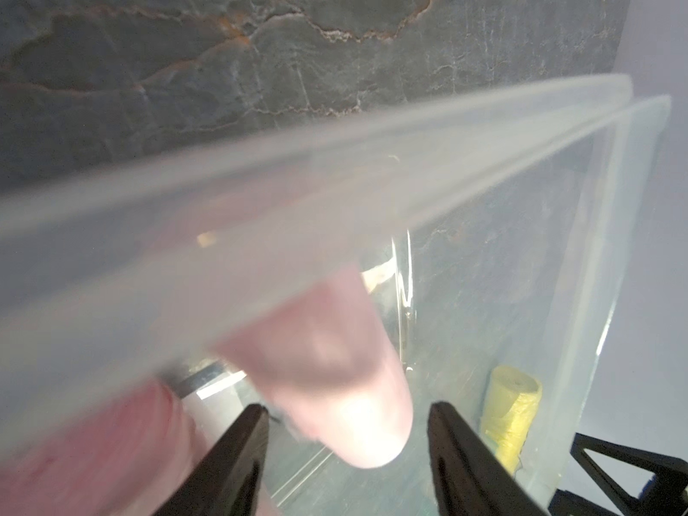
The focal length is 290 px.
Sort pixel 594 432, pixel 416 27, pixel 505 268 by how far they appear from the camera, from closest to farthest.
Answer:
pixel 416 27, pixel 505 268, pixel 594 432

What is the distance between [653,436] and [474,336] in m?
0.41

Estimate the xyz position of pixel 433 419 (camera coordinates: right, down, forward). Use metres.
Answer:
(0.029, 0.049, 0.094)

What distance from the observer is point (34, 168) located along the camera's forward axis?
74 mm

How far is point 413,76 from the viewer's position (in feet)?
0.48

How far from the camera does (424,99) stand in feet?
0.51

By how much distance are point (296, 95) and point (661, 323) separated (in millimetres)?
548

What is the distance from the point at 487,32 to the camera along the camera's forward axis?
17.6 centimetres

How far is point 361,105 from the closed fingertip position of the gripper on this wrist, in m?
0.12

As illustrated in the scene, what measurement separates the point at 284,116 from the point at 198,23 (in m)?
0.04

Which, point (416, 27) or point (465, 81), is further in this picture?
point (465, 81)

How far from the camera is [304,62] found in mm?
111

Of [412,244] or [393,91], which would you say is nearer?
[393,91]

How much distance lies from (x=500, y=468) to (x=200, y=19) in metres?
0.14

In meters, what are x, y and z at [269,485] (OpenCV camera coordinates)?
(-0.041, 0.117, 0.160)

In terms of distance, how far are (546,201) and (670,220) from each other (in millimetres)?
185

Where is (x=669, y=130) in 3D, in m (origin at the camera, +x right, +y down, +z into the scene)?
(0.375, -0.138, 0.333)

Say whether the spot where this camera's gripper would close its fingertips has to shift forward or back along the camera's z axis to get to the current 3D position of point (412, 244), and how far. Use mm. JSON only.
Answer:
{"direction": "forward", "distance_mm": 87}

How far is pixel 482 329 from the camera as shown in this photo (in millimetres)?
291

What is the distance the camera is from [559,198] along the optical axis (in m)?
0.34

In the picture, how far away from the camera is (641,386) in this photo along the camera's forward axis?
432 mm

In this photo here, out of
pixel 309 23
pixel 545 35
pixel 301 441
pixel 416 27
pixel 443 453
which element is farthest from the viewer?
pixel 545 35

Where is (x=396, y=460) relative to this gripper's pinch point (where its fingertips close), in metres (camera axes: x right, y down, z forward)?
(0.044, 0.112, 0.152)

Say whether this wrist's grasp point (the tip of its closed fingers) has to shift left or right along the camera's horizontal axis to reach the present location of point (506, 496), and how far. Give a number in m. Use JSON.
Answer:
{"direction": "right", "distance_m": 0.033}

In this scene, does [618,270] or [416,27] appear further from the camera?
[618,270]

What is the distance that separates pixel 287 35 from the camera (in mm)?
104

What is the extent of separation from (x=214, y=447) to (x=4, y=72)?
99 mm
